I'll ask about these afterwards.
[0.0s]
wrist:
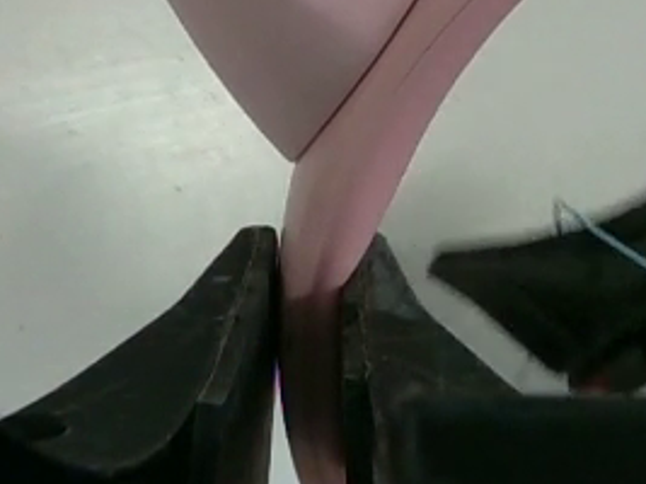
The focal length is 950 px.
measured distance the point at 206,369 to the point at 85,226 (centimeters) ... 36.3
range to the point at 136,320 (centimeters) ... 45.1
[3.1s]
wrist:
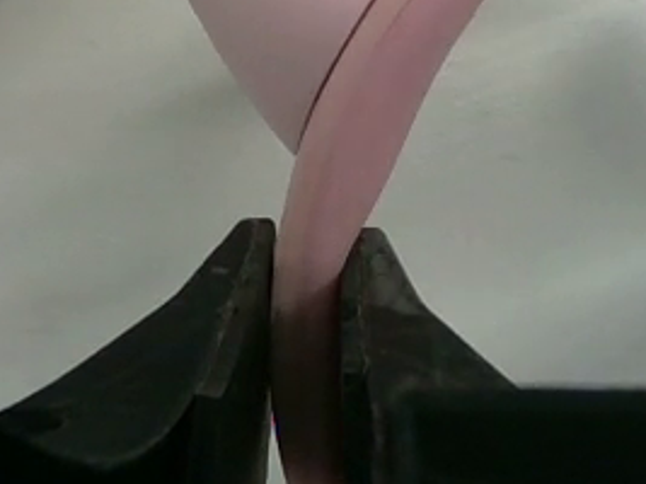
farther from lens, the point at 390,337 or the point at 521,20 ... point at 521,20
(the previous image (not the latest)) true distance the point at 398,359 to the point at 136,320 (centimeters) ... 37.2
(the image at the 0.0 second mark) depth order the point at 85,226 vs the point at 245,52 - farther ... point at 85,226
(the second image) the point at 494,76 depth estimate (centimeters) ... 33.4
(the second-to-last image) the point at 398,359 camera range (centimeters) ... 9.2
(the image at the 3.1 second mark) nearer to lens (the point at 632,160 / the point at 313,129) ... point at 313,129
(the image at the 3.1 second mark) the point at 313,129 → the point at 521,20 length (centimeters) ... 22.6
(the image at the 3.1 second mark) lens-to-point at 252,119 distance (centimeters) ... 34.6
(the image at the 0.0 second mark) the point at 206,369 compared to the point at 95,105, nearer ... point at 206,369
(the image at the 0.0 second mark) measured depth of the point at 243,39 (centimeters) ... 13.1
